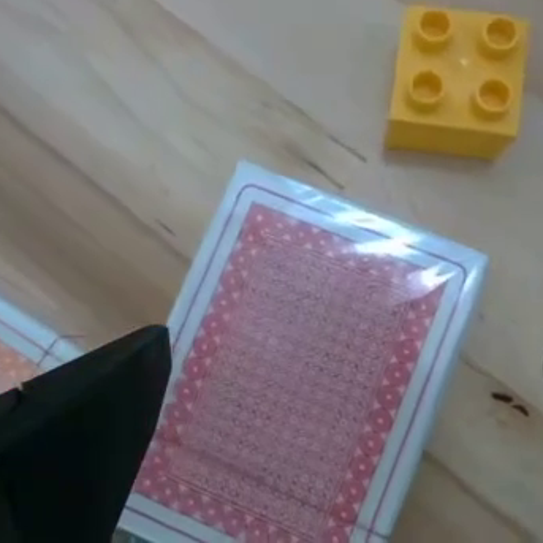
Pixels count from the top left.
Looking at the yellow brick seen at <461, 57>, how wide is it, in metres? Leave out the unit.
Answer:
0.031
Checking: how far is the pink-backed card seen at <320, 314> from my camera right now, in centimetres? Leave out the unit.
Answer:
12.4
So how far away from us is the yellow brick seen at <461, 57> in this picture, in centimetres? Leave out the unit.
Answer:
12.7
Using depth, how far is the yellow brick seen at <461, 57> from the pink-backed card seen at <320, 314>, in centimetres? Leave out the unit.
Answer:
7.2
